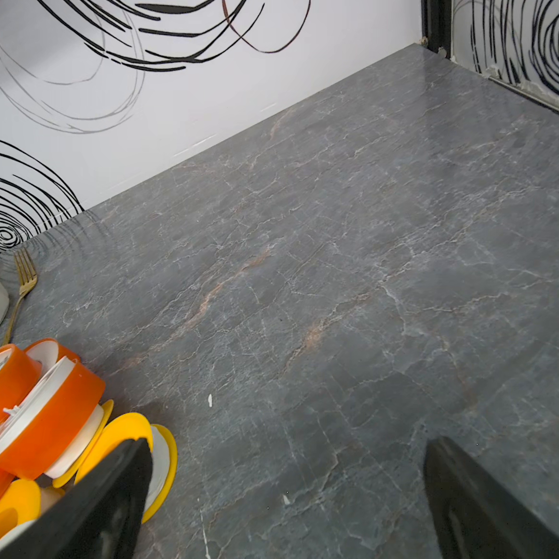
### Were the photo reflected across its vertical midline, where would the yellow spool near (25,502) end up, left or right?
Right

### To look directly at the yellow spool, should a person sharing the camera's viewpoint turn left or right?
Left

